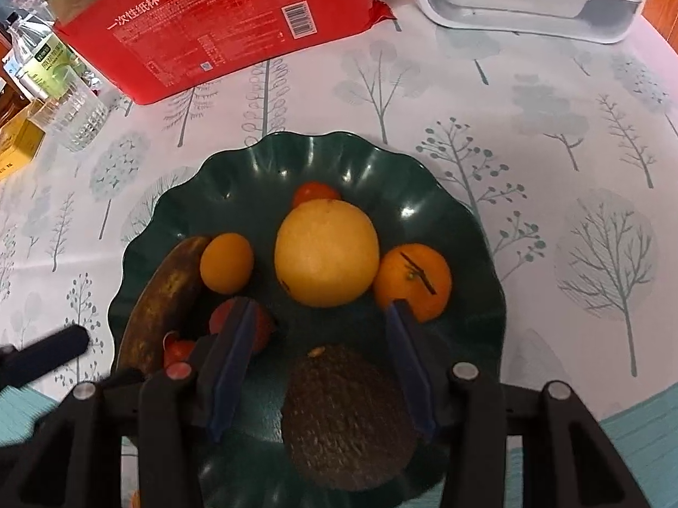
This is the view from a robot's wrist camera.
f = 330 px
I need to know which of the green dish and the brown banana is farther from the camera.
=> the green dish
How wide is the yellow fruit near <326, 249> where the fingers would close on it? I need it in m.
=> roughly 0.048 metres
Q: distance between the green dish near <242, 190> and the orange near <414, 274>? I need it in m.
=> roughly 0.127 metres
